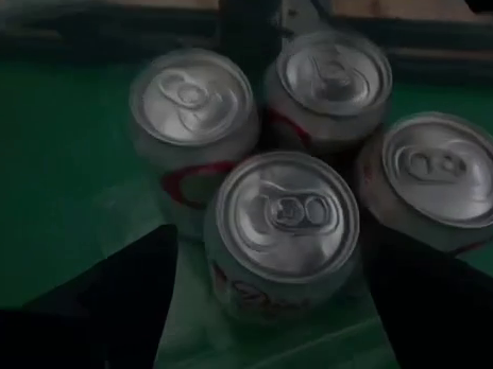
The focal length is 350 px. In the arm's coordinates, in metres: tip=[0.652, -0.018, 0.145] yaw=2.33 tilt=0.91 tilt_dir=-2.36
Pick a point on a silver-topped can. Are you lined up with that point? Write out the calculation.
Silver-topped can: at (437, 187)
Where the gripper would land if it went straight down: (259, 257)
Error right in the image ≈ 0.071 m
Error up in the image ≈ 0.027 m
Image right, in the arm's axes = (cos(yaw), sin(yaw)) = (cos(2.33), sin(2.33)) = (-0.688, 0.725)
Image up, in the arm's axes = (-sin(yaw), cos(yaw)) = (-0.725, -0.688)
Move = error right × image right + error up × image up = 0.071 × (-0.688, 0.725) + 0.027 × (-0.725, -0.688) = (-0.068, 0.033) m
Target = tip + move = (0.652, -0.018) + (-0.068, 0.033) = (0.584, 0.015) m
Distance to move = √((-0.068)² + 0.033²) = 0.076 m
Lined up (within 0.02 m)? 0.076 ≥ 0.02, so no
